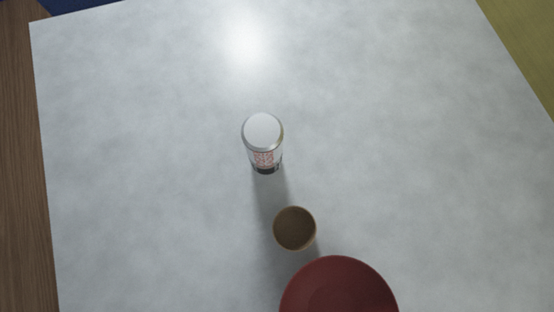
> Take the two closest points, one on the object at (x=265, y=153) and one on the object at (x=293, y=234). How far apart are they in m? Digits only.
0.063
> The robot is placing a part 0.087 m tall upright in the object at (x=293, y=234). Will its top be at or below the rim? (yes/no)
no
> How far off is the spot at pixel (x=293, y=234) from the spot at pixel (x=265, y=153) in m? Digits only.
0.157
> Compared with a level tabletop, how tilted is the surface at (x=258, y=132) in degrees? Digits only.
0
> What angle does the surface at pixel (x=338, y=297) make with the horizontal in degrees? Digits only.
0
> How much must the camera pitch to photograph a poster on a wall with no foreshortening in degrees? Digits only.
73
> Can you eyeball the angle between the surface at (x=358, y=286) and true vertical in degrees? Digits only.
57
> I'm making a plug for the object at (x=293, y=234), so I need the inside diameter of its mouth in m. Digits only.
0.061
